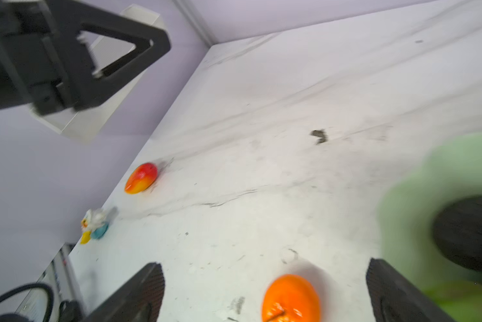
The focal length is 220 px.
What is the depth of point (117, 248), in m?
0.463
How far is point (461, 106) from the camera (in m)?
0.263
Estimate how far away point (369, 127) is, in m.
0.311
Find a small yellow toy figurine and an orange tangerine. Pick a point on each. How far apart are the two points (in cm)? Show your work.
Small yellow toy figurine: at (95, 225), depth ~ 49.4 cm
Orange tangerine: at (290, 310), depth ~ 20.8 cm
Gap across the image ~ 40.7 cm
Depth gap = 49.4 - 20.8 = 28.6 cm
Straight-line distance = sqrt(gap across the image**2 + depth gap**2) = sqrt(40.7**2 + 28.6**2) = 49.7 cm
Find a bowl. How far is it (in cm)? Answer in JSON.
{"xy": [476, 167], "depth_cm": 19.3}
